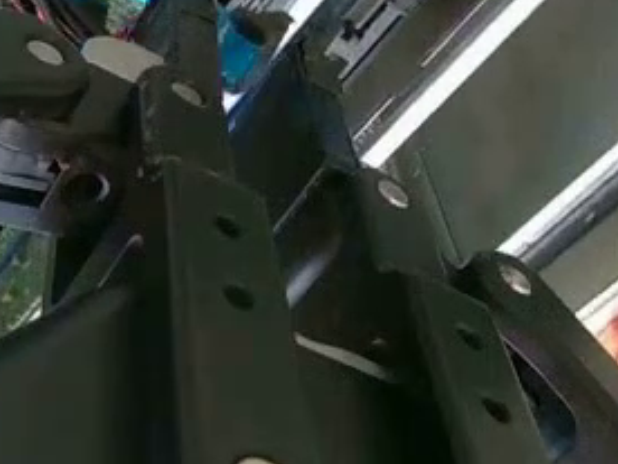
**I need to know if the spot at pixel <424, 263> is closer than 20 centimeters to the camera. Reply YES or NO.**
YES

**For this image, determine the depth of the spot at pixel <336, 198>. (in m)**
0.122 meters

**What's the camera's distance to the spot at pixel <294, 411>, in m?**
0.074 meters

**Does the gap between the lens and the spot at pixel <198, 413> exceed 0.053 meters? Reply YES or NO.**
YES

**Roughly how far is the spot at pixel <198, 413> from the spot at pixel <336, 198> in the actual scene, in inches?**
2.3 inches

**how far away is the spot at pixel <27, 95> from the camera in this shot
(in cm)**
10.0 centimeters

